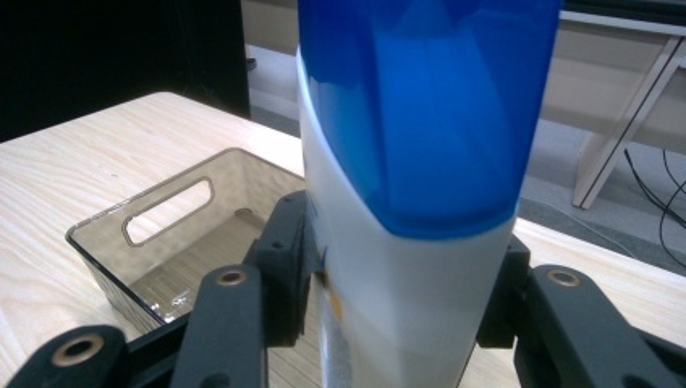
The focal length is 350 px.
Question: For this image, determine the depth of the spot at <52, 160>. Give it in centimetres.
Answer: 44.1 cm.

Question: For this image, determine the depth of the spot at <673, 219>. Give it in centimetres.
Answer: 152.7 cm.

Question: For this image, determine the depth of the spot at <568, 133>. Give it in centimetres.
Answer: 207.1 cm.

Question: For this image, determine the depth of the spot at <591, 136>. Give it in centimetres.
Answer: 171.3 cm.

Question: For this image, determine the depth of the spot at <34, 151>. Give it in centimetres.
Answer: 45.4 cm.

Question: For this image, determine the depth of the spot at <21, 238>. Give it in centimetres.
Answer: 33.6 cm.

